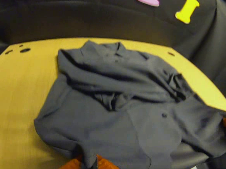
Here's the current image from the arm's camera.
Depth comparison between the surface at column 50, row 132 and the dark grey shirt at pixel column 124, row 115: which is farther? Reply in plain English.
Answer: When the surface at column 50, row 132 and the dark grey shirt at pixel column 124, row 115 are compared by camera distance, the farther is the dark grey shirt at pixel column 124, row 115.
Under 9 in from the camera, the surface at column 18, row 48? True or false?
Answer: false
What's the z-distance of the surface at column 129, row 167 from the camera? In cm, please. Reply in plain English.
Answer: Measured from the camera, the surface at column 129, row 167 is 15.7 cm away.
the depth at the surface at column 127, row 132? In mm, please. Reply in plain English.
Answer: From the lens, the surface at column 127, row 132 is about 227 mm away.
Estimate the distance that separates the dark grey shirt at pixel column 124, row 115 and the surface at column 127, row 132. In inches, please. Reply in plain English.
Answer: As the crow flies, the dark grey shirt at pixel column 124, row 115 to the surface at column 127, row 132 is 1.8 in.
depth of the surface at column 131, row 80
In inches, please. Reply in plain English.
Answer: The range from the camera to the surface at column 131, row 80 is 12.4 in.
